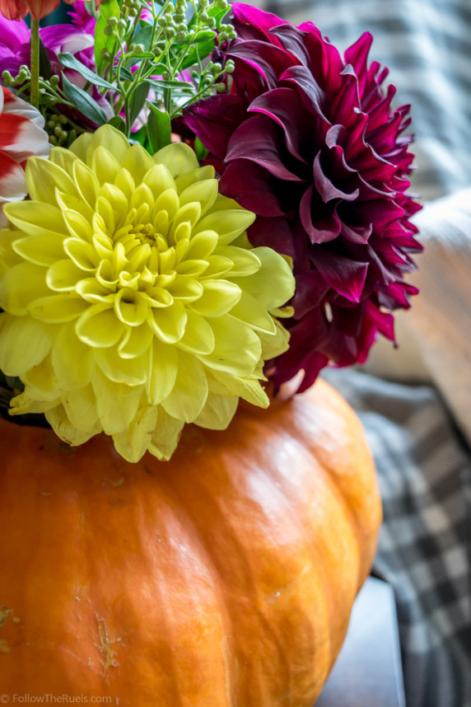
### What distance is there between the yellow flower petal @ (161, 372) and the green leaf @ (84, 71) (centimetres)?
about 12.4 cm

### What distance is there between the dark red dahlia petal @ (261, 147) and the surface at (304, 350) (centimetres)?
about 10.1 cm

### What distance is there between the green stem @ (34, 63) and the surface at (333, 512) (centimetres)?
about 24.8 cm

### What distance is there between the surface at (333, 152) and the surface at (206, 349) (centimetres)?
about 9.9 cm

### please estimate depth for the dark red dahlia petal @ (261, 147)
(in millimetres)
about 389 mm

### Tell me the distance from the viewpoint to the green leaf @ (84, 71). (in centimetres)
about 38.6 cm

